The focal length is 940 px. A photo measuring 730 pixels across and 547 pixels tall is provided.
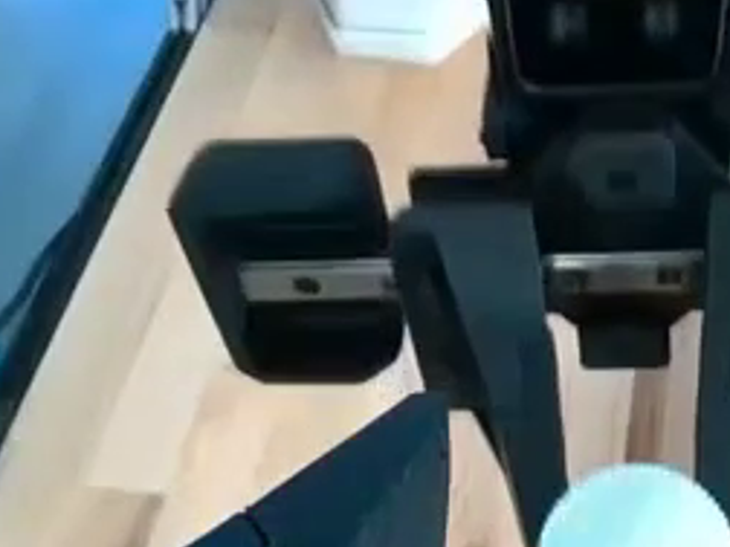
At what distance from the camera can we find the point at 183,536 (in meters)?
0.475

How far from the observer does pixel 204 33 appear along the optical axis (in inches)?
26.27

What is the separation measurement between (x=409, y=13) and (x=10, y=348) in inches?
11.55

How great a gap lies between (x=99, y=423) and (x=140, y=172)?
16.6 cm

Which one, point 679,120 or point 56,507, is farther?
point 56,507

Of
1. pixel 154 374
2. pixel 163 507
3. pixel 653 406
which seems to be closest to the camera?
pixel 653 406

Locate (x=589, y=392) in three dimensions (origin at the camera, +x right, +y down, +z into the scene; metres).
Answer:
(0.114, 0.060, 0.466)

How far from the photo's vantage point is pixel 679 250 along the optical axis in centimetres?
18.0

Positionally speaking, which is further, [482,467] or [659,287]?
[482,467]

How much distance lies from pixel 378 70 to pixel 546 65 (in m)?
0.453

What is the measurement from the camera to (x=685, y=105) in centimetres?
18.0

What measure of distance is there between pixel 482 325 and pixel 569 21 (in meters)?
0.057

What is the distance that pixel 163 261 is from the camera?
0.567m

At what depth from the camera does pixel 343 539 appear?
0.235ft

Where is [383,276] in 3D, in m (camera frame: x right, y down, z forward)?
(0.005, 0.001, 0.196)

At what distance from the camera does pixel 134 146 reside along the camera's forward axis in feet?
2.039

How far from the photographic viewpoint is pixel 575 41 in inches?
6.63
